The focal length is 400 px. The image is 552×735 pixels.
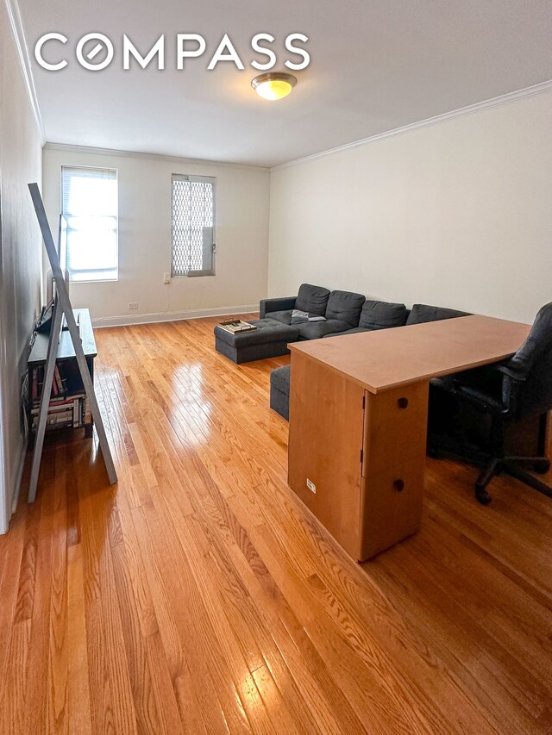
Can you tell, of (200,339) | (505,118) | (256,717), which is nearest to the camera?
(256,717)

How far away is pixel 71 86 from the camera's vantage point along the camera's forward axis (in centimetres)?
342

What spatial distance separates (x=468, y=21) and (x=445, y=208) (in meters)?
1.95

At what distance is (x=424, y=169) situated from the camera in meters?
4.29

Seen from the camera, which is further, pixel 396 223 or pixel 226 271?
pixel 226 271

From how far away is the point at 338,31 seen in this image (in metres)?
2.45

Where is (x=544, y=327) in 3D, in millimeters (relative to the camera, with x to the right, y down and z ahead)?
(1341, -198, 2016)

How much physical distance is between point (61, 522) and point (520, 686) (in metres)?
2.04

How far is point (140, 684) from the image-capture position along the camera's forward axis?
130cm

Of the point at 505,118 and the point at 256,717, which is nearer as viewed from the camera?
the point at 256,717

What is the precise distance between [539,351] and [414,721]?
168 cm

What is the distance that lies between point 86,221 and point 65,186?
20.2 inches

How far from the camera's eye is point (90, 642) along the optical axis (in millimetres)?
1434

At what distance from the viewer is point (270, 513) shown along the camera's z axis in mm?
2150

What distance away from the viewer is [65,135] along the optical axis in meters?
5.05

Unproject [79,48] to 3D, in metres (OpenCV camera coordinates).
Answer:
(-1.34, -2.18, 2.75)

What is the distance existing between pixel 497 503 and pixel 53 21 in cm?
384

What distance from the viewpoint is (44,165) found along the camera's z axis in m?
5.47

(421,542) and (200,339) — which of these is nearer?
(421,542)

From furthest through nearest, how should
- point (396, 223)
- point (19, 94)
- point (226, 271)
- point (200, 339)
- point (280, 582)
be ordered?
point (226, 271) > point (200, 339) > point (396, 223) > point (19, 94) > point (280, 582)

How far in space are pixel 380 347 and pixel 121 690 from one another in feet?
5.90

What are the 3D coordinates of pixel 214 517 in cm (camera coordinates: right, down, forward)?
(-32, 79, 212)

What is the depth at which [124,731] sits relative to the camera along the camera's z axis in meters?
1.17
